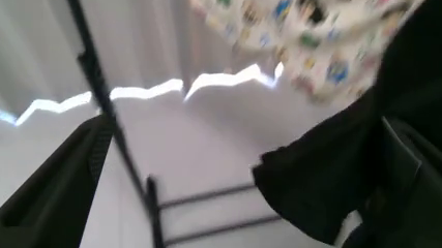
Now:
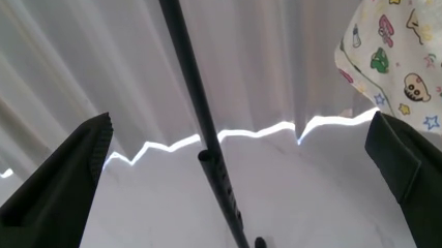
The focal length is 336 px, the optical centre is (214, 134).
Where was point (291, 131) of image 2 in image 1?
[178, 92]
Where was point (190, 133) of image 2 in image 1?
[82, 92]
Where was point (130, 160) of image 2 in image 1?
[15, 121]
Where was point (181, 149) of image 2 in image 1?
[72, 109]
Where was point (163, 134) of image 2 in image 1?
[52, 92]
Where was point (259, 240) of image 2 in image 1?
[150, 179]
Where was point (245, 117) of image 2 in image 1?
[136, 74]
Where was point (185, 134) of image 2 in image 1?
[76, 93]
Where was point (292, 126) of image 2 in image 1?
[180, 84]
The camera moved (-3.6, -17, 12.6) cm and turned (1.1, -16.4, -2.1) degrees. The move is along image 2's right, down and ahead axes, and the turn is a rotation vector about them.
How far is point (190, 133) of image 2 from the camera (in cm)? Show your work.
Same point in image 1: (82, 92)
Lens distortion: small
Corrected for the turn = (82, 92) rotated by (-1.1, 16.4, 2.1) degrees = (186, 98)
Parallax in y = 98 - 133 = -35 px
Pixels from centre = 98 - 134 = -36 px
Depth = (focal length * move down - pixels from centre * move ahead) / parallax = (336 * (-17) - (-36) * 12.6) / (-35) = (-5712 - (-453.6)) / (-35) = -5258.4 / (-35) = 150.2 cm
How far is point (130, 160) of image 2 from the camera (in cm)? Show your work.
Same point in image 1: (15, 121)
Lens distortion: small
Corrected for the turn = (15, 121) rotated by (-1.1, 16.4, 2.1) degrees = (129, 124)
Parallax in y = 124 - 160 = -36 px
Pixels from centre = 124 - 134 = -10 px
Depth = (focal length * move down - pixels from centre * move ahead) / parallax = (336 * (-17) - (-10) * 12.6) / (-36) = (-5712 - (-126)) / (-36) = -5586 / (-36) = 155.2 cm
